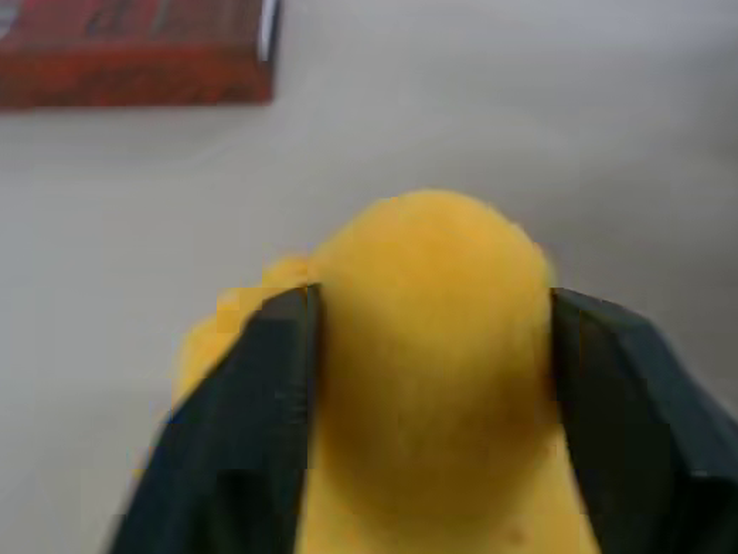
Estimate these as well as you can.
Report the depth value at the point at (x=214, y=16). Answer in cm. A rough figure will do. about 24 cm
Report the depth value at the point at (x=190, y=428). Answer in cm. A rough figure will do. about 6 cm
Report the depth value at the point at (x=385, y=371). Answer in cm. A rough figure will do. about 9 cm
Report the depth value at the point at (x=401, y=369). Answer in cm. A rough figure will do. about 8 cm
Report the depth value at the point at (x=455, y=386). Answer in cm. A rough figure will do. about 8 cm
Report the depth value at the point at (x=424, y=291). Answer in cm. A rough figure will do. about 9 cm
